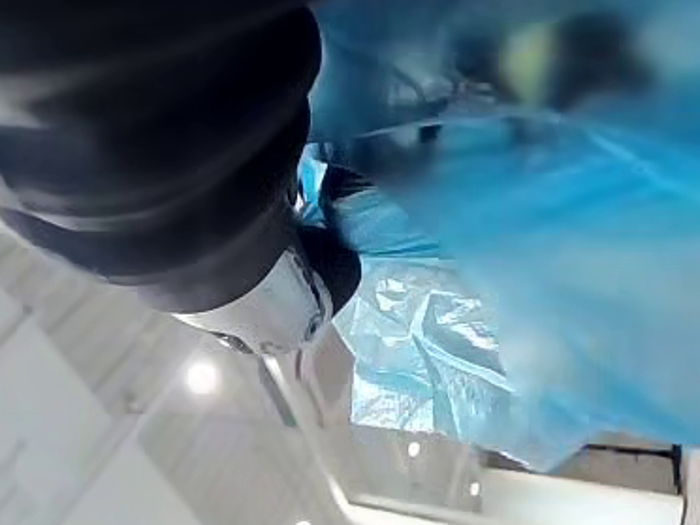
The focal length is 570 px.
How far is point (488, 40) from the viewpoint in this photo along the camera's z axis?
0.11m

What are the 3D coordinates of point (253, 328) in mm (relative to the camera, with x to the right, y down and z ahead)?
(-21, 14, 121)

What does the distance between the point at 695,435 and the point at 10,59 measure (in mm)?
164

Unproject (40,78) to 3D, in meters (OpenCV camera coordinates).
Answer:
(-0.031, -0.018, 0.059)

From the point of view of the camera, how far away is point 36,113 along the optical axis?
0.06 metres

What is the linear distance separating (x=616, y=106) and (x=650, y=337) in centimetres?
4.6

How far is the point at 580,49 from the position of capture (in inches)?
4.21

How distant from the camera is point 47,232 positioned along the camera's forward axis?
8.4cm

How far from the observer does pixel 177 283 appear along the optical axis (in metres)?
0.09

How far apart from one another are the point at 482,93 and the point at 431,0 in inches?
0.81

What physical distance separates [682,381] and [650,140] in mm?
54

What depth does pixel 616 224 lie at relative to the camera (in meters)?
0.10

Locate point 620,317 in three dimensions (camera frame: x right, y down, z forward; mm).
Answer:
(52, 11, 108)

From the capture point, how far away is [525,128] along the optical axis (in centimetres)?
10.8

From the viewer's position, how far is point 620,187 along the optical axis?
0.10 metres

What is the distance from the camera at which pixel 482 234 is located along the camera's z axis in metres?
0.12
